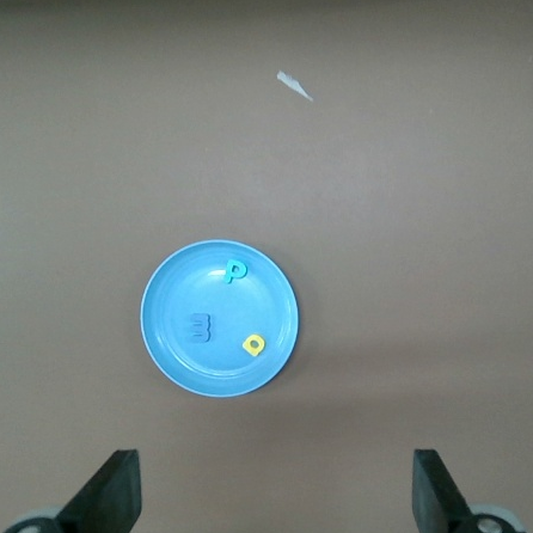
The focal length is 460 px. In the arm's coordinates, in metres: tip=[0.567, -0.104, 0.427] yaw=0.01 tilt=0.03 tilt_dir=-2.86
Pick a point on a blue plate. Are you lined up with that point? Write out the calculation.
Blue plate: pixel (220, 310)
Going straight down, the gripper lands at: (310, 300)
Gap right in the image ≈ -0.115 m
Gap up in the image ≈ -0.010 m
Image right, in the arm's axes = (cos(yaw), sin(yaw)) = (cos(0.01), sin(0.01)) = (1.000, 0.010)
Image up, in the arm's axes = (-sin(yaw), cos(yaw)) = (-0.010, 1.000)
Move = gap right · image right + gap up · image up = -0.115 · (1.000, 0.010) + (-0.010) · (-0.010, 1.000) = (-0.115, -0.011) m
New position = tip + move = (0.567, -0.104) + (-0.115, -0.011) = (0.452, -0.115) m
Length of the move = √((-0.115)² + (-0.011)²) = 0.116 m
Lined up (within 0.02 m)? 0.116 ≥ 0.02, so no
